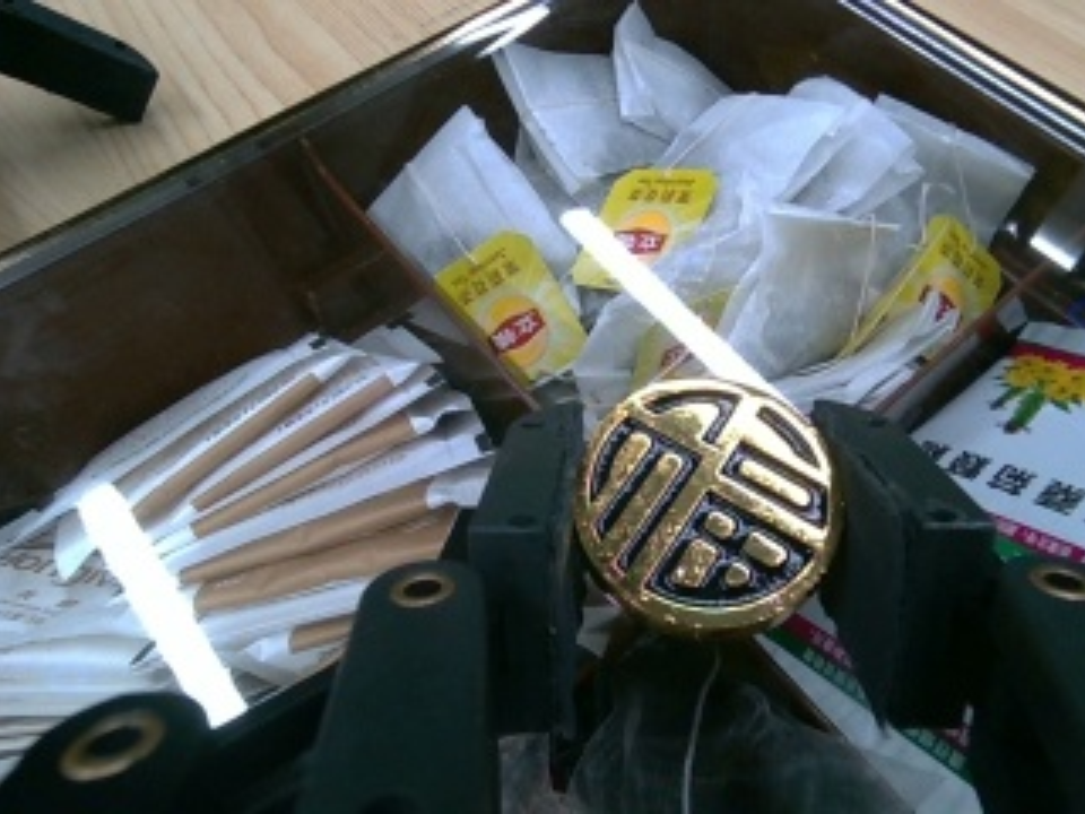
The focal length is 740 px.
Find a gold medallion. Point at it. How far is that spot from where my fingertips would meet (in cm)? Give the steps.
Where the fingertips would meet: pixel (691, 449), depth ~ 11.2 cm
Gold medallion: pixel (706, 500), depth ~ 8.7 cm
Ahead = object depth - fingertip depth = 8.7 - 11.2 = -2.5 cm
Right of the fingertips ~ 0.0 cm
Down from the fingertips ~ 0.4 cm
Straight-line distance = sqrt(ahead**2 + right**2 + down**2) = sqrt((-2.5)**2 + 0.0**2 + 0.4**2) = 2.5 cm
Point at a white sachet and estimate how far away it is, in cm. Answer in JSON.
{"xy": [561, 93], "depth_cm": 17.6}
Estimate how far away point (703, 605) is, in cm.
8.1
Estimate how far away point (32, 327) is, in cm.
14.3
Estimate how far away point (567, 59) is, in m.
0.182
